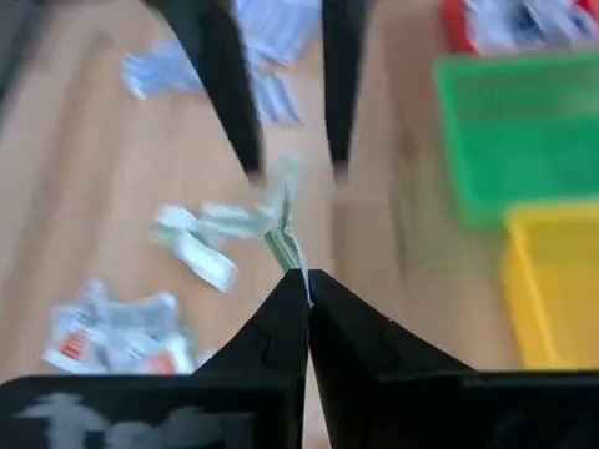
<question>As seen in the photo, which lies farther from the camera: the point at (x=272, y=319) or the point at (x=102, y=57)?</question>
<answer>point at (x=102, y=57)</answer>
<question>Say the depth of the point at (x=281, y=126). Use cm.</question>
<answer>33.8</answer>
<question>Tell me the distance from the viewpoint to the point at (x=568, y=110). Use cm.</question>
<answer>30.4</answer>
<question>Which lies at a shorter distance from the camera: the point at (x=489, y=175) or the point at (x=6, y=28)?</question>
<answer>point at (x=489, y=175)</answer>
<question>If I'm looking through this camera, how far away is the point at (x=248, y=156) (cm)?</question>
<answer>11.9</answer>
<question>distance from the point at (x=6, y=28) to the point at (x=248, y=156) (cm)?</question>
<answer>244.2</answer>
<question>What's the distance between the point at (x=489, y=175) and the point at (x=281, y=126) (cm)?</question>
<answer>16.3</answer>
